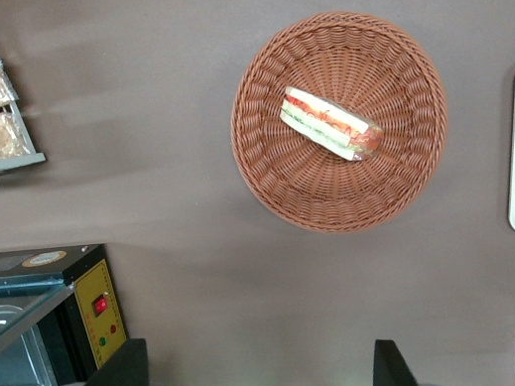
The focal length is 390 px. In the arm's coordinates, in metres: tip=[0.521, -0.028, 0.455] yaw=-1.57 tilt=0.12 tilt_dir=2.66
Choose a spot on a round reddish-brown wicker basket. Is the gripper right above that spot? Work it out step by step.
Round reddish-brown wicker basket: at (271, 183)
Where the gripper would land: (297, 179)
Gap right in the picture ≈ -0.039 m
Gap up in the picture ≈ -0.002 m
Picture right, in the arm's axes = (cos(yaw), sin(yaw)) = (cos(-1.57), sin(-1.57)) = (0.001, -1.000)
Picture up, in the arm's axes = (-sin(yaw), cos(yaw)) = (1.000, 0.001)
Move = gap right × picture right + gap up × picture up = -0.039 × (0.001, -1.000) + (-0.002) × (1.000, 0.001) = (-0.002, 0.039) m
Target = tip + move = (0.521, -0.028) + (-0.002, 0.039) = (0.519, 0.011) m
Distance to move = √((-0.002)² + 0.039²) = 0.039 m
Lined up (within 0.02 m)? 0.039 ≥ 0.02, so no
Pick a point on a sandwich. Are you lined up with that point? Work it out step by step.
Sandwich: at (329, 125)
Where the gripper would land: (297, 179)
Gap right in the picture ≈ 0.043 m
Gap up in the picture ≈ 0.082 m
Picture right, in the arm's axes = (cos(yaw), sin(yaw)) = (cos(-1.57), sin(-1.57)) = (0.001, -1.000)
Picture up, in the arm's axes = (-sin(yaw), cos(yaw)) = (1.000, 0.001)
Move = gap right × picture right + gap up × picture up = 0.043 × (0.001, -1.000) + 0.082 × (1.000, 0.001) = (0.082, -0.043) m
Target = tip + move = (0.521, -0.028) + (0.082, -0.043) = (0.603, -0.071) m
Distance to move = √(0.082² + (-0.043)²) = 0.093 m
Lined up (within 0.02 m)? 0.093 ≥ 0.02, so no
